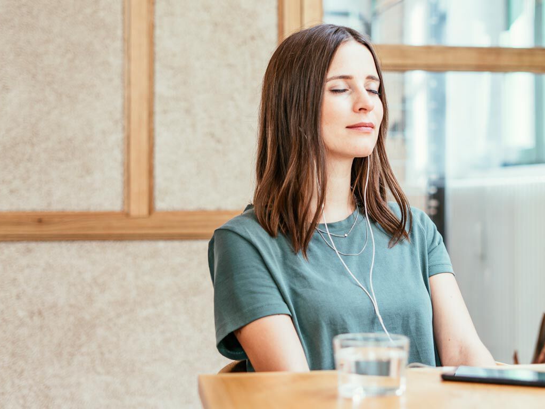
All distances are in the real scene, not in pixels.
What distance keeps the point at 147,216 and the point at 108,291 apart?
0.28 meters

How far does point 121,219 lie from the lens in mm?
2329

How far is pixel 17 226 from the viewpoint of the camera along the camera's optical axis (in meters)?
2.28

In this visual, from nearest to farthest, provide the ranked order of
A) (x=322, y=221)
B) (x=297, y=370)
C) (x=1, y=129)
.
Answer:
1. (x=297, y=370)
2. (x=322, y=221)
3. (x=1, y=129)

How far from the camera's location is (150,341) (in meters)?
2.34

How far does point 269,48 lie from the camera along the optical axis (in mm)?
2439

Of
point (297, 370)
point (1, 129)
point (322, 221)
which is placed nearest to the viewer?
point (297, 370)

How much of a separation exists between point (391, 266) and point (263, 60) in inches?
50.0

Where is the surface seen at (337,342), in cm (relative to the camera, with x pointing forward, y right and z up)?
(77, 8, -16)

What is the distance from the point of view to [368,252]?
1384 mm

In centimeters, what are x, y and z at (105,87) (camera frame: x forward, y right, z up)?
(235, -58, 40)

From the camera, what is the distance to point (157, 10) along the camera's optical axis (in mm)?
2376

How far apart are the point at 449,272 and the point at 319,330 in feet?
1.18

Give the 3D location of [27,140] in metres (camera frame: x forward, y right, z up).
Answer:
(2.30, -0.82, 0.21)

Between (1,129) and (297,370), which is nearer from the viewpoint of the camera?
(297,370)

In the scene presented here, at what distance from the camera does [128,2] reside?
236 cm

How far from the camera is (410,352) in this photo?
52.1 inches

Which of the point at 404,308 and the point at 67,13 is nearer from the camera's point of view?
the point at 404,308

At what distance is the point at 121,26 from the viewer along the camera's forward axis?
236 cm

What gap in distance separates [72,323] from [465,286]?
148 cm

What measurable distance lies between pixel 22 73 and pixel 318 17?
1.05 m

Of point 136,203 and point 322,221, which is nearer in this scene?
point 322,221

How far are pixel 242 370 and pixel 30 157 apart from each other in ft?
4.31
